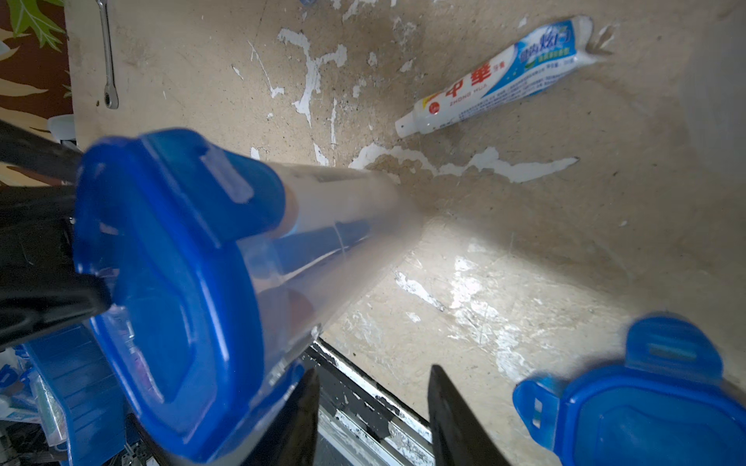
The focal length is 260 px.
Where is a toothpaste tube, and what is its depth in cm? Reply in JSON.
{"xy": [550, 52], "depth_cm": 12.4}
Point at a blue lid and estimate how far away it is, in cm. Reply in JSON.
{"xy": [649, 411], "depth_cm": 13.2}
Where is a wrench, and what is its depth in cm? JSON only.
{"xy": [110, 91], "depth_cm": 35.6}
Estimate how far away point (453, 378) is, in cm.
19.1
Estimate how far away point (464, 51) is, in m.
0.153
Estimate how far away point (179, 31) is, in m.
0.273
